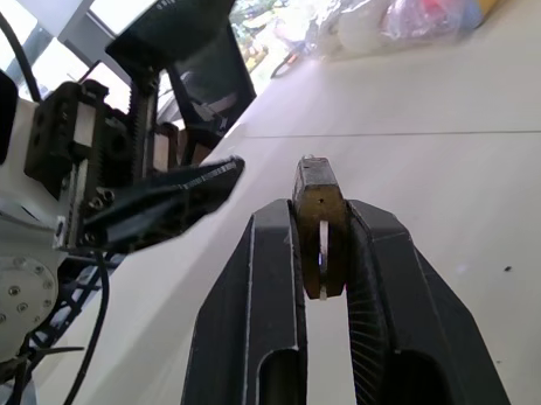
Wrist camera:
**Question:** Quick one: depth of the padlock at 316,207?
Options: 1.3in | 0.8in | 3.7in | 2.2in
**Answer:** 3.7in

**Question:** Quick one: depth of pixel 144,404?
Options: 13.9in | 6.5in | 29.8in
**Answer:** 13.9in

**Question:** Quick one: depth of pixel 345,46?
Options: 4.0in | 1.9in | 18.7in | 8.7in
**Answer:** 18.7in

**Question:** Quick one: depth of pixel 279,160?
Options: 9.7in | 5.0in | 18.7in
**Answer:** 18.7in

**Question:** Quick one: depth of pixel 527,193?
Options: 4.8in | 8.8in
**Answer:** 8.8in

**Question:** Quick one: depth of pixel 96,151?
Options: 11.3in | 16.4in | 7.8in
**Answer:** 7.8in

